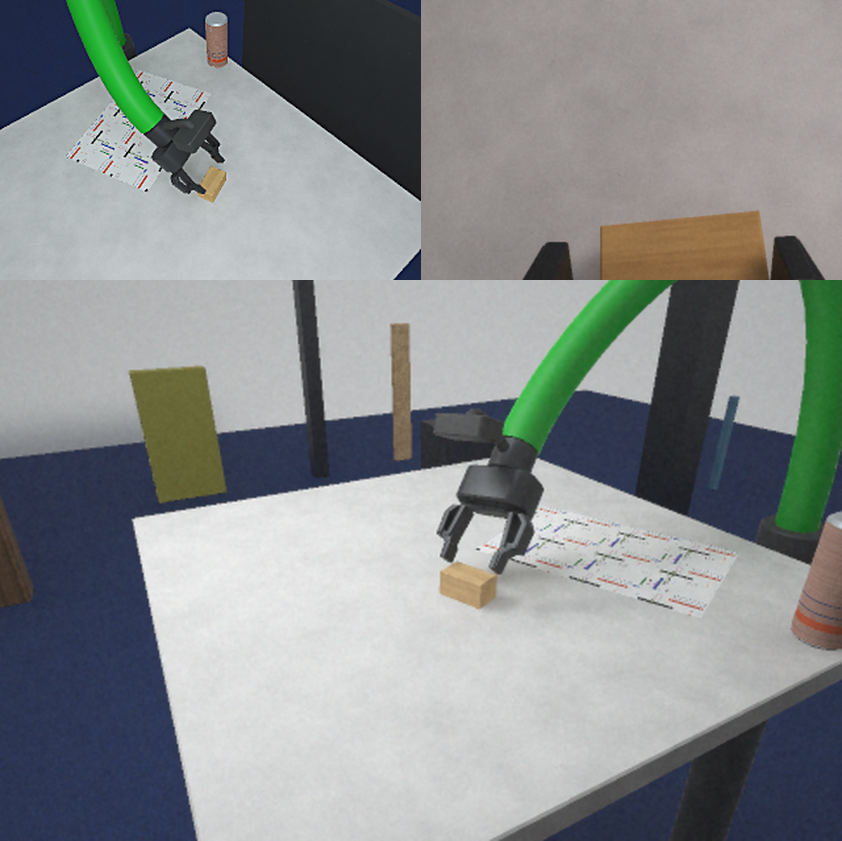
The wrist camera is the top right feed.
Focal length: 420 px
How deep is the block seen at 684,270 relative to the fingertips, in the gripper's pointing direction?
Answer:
The block seen at 684,270 is 0.006 m ahead.
